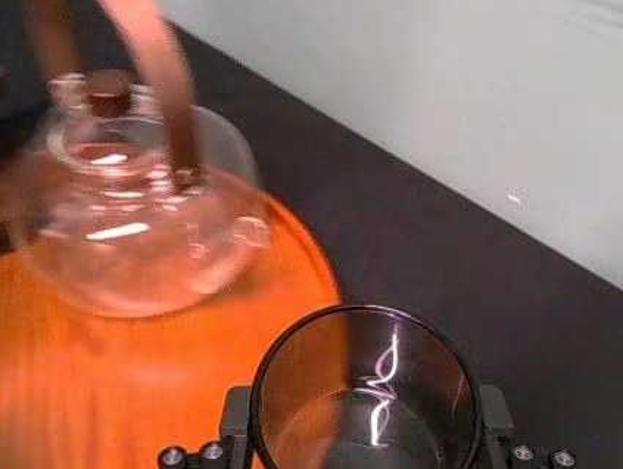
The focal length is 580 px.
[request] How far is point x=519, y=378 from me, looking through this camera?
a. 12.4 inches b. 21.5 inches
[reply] a
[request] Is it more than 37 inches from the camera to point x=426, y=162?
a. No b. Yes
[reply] a
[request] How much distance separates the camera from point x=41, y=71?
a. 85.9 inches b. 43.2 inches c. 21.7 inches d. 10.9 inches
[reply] c
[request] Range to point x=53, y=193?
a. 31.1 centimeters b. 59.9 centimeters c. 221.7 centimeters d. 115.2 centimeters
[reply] a
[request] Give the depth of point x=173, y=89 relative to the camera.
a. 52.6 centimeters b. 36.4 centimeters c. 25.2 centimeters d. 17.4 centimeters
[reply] c
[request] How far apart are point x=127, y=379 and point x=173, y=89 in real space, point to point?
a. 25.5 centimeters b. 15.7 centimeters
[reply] b
